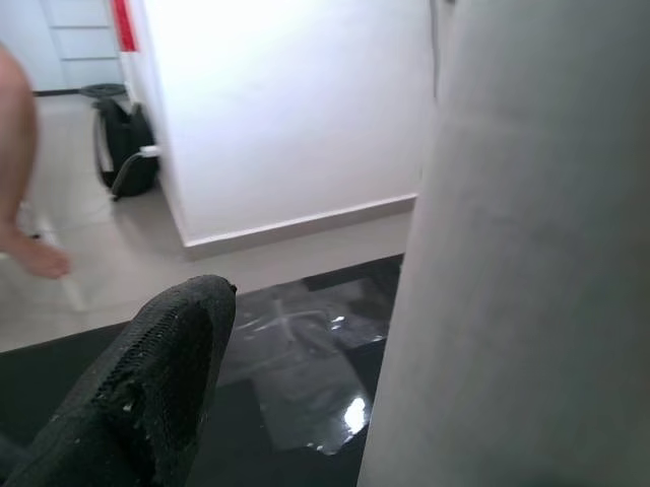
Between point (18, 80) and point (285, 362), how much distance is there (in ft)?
3.120

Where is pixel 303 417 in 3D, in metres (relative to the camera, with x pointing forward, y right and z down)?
(0.203, -0.010, 0.088)

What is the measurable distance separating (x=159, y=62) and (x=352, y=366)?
3.208 ft

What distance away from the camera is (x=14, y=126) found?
0.861 meters

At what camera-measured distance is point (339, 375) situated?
8.82 inches

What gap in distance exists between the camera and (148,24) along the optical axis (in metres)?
0.923

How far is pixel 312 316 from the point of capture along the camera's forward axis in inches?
10.22

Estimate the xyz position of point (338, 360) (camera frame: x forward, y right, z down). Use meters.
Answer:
(0.232, 0.009, 0.069)

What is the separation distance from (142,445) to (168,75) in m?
1.084

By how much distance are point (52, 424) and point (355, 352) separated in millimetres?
190

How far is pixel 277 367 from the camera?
227 mm

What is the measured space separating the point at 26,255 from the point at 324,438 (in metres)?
1.070

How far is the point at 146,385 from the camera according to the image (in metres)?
0.061

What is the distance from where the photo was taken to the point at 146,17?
3.003 ft

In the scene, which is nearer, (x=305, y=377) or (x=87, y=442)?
(x=87, y=442)

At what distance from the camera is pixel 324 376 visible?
8.78 inches

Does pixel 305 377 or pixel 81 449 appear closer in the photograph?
pixel 81 449

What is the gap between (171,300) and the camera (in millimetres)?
82

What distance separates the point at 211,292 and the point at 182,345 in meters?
0.019

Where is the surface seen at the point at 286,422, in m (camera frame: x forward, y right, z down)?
(0.200, -0.018, 0.090)
